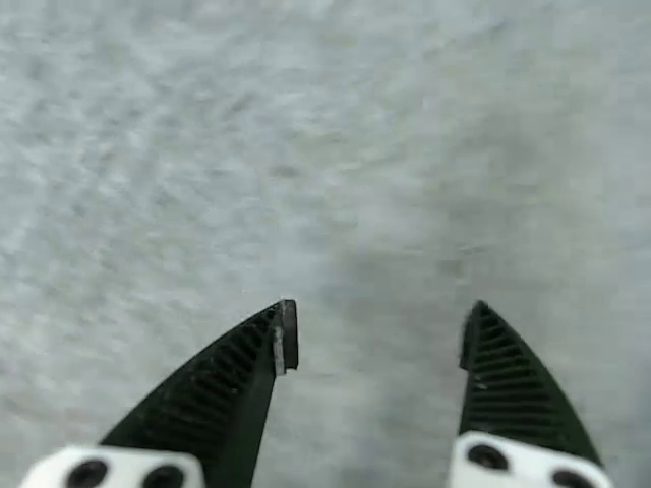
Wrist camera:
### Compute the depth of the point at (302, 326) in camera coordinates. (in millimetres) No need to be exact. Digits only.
182

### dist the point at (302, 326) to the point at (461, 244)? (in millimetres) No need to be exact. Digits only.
73

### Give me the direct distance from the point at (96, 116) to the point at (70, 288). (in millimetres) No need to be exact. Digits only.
61

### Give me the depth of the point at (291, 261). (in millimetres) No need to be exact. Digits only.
178

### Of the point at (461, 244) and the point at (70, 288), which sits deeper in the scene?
point at (461, 244)

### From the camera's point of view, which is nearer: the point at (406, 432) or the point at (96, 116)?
point at (96, 116)

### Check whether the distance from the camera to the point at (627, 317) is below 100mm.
no

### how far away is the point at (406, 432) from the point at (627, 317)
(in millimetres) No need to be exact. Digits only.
114

